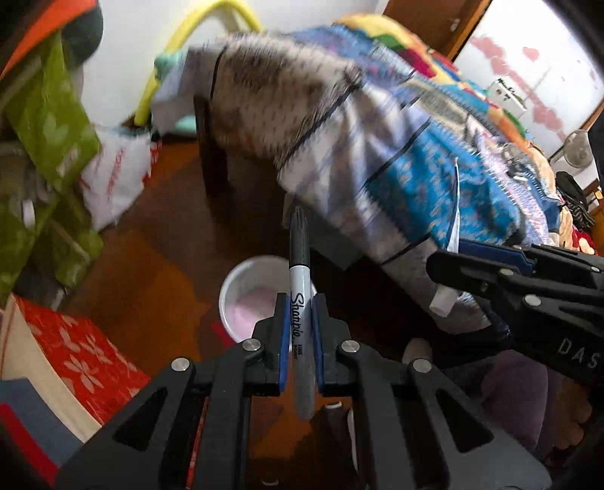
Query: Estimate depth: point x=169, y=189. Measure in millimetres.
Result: 650 mm
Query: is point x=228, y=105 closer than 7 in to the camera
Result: No
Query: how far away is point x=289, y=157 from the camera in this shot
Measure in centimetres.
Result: 28.7 cm
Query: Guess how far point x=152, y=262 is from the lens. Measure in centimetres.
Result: 55.1 cm
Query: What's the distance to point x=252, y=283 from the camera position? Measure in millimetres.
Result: 528 mm
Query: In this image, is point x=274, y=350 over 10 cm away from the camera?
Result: No
